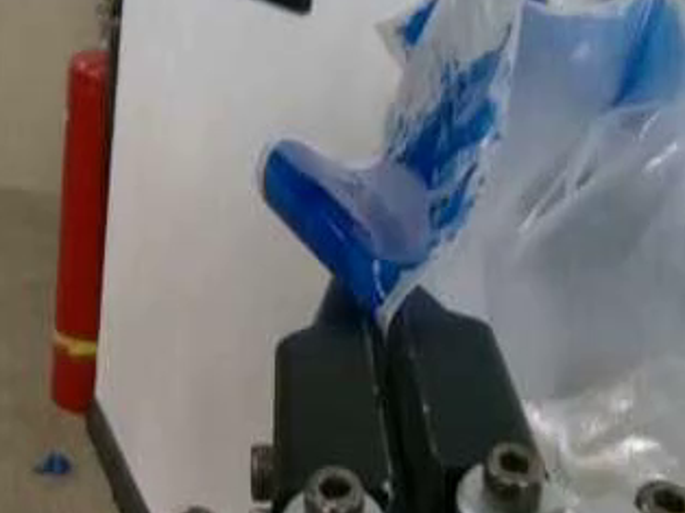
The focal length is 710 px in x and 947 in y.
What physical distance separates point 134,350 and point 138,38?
30.6cm

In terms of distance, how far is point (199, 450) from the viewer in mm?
747

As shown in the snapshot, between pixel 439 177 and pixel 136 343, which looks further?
pixel 136 343

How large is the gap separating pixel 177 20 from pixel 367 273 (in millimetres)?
740

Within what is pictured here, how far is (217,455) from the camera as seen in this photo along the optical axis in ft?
2.332

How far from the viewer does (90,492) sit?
967 mm

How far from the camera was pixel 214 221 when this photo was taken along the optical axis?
0.722m

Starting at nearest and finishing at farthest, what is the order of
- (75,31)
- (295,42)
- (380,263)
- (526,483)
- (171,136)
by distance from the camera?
(526,483)
(380,263)
(295,42)
(171,136)
(75,31)

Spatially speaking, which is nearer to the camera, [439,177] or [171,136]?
[439,177]

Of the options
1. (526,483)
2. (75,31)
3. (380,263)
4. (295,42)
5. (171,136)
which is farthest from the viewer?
(75,31)

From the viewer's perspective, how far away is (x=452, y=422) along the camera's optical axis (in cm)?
9.8

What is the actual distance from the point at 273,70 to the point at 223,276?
168mm

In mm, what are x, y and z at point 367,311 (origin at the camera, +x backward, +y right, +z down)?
(-122, 4, 7)

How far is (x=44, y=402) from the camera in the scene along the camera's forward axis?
1.123 meters

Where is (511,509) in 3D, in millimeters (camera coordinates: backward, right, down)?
(-86, 20, 23)

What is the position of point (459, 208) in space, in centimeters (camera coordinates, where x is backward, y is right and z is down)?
(-12.8, 2.0, -0.6)

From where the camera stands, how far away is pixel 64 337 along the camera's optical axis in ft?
3.627

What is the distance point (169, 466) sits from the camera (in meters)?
0.819

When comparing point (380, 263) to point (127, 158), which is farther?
point (127, 158)

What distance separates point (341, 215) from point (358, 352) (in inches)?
0.73

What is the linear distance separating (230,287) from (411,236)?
0.576 metres

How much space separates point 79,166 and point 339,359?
1.038 meters

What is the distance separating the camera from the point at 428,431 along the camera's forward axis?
9.6cm
